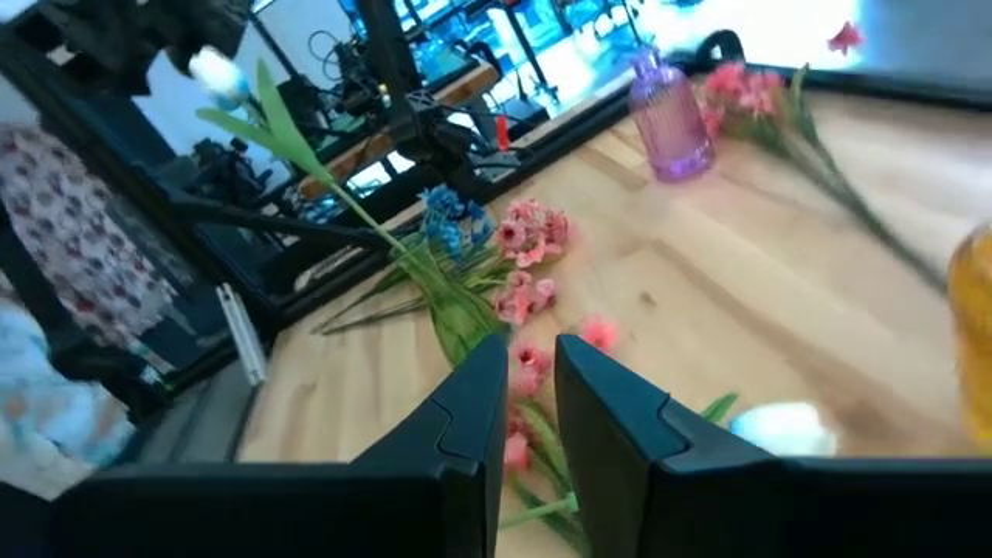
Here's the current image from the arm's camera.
how much left or right till im lined up with the white tulip at (780, 427)
Roughly is fine.
13 centimeters right
The yellow vase at (969, 273) left of the gripper? Reply YES or NO.
NO
Tell me the along-axis distance from the gripper's tips to the white tulip at (780, 427). Roughly is fine.
11 centimeters
Self-check: in my camera frame, up or down to aim at the white tulip at (780, 427)?
down
